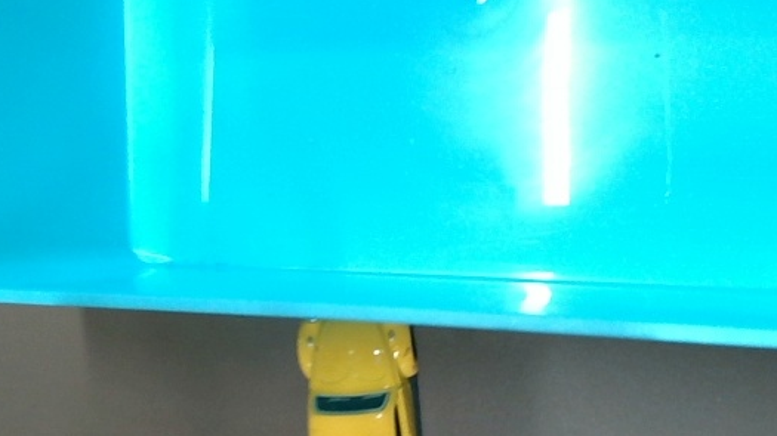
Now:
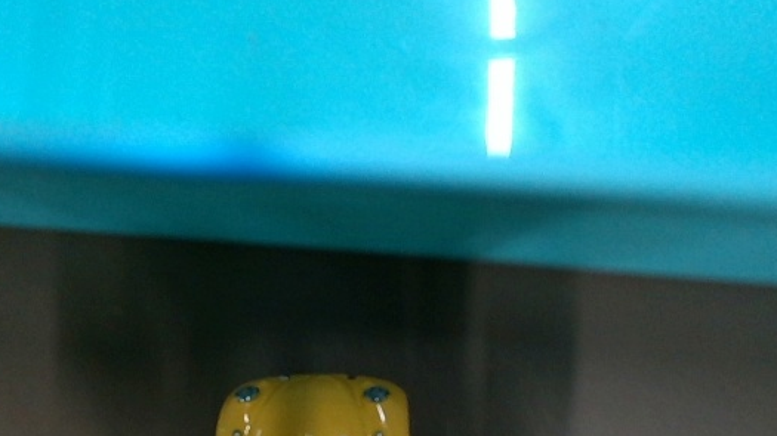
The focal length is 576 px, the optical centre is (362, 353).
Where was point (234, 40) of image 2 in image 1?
[299, 139]
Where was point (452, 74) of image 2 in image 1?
[442, 155]
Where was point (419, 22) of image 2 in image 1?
[419, 121]
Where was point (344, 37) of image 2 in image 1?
[370, 133]
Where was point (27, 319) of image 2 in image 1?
[182, 325]
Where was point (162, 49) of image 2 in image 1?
[253, 147]
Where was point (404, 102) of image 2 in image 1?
[411, 176]
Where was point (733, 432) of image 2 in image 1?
[633, 385]
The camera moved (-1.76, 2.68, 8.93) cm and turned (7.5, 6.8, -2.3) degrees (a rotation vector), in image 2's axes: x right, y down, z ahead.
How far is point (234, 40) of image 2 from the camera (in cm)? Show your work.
Match in image 1: (299, 139)
Lens distortion: small
With the camera's turn undone = (299, 139) rotated by (-7.5, -6.8, 2.3) degrees = (239, 215)
Shift in y = 215 − 40 = 175 px
Pixels from centre = 215 − 353 = -138 px
Depth = (focal length × move down − pixels from centre × move ahead) ÷ shift = (576 × 2.68 − (-138) × 8.93) ÷ 175 = (1543.68 − (-1232.34)) ÷ 175 = 2776.02 ÷ 175 = 15.9 cm
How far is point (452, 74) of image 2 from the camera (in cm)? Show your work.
Match in image 1: (442, 155)
Lens distortion: small
With the camera's turn undone = (442, 155) rotated by (-7.5, -6.8, 2.3) degrees = (378, 240)
Shift in y = 240 − 74 = 166 px
Pixels from centre = 240 − 353 = -113 px
Depth = (focal length × move down − pixels from centre × move ahead) ÷ shift = (576 × 2.68 − (-113) × 8.93) ÷ 166 = (1543.68 − (-1009.09)) ÷ 166 = 2552.77 ÷ 166 = 15.4 cm
